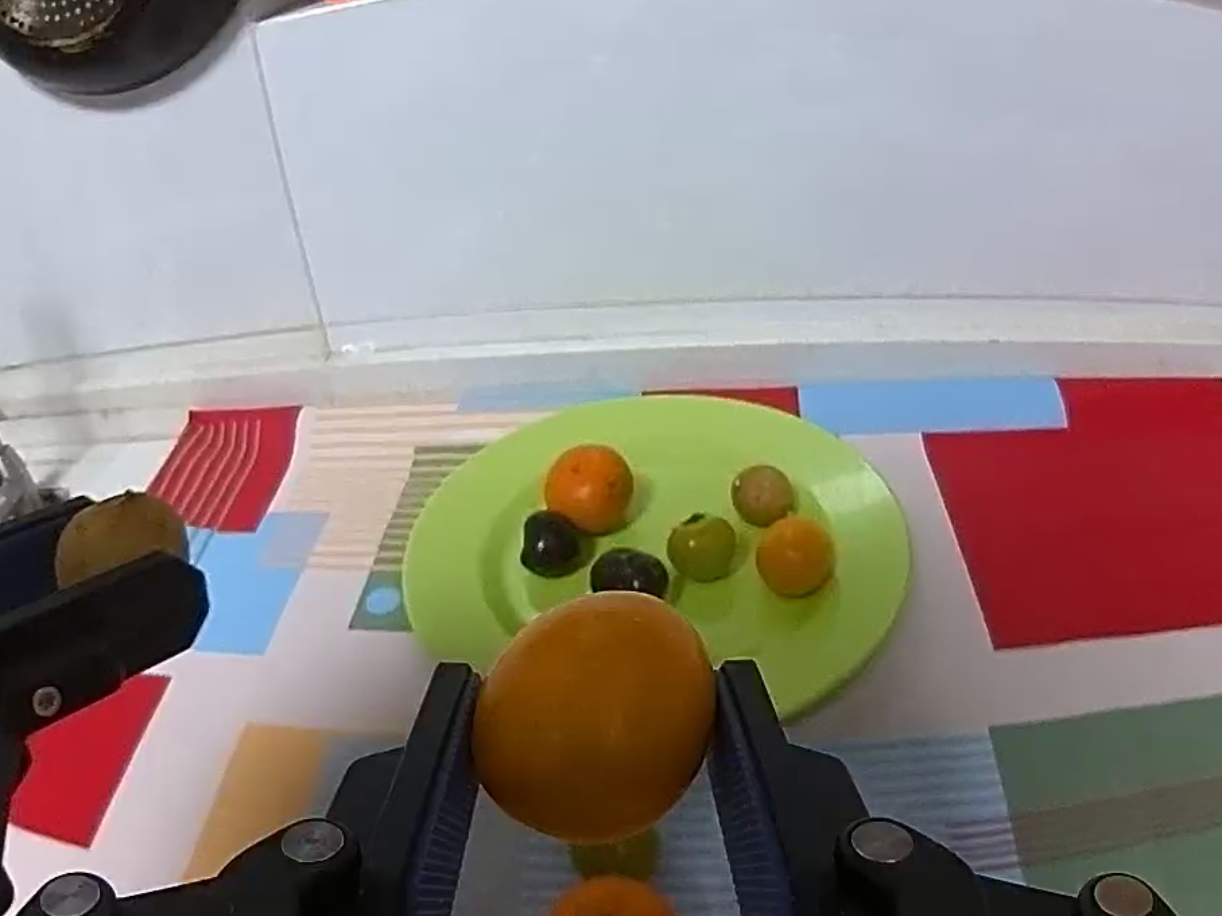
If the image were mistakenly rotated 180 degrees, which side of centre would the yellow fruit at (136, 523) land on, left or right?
Right.
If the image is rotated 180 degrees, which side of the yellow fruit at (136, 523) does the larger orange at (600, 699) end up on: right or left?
Left.
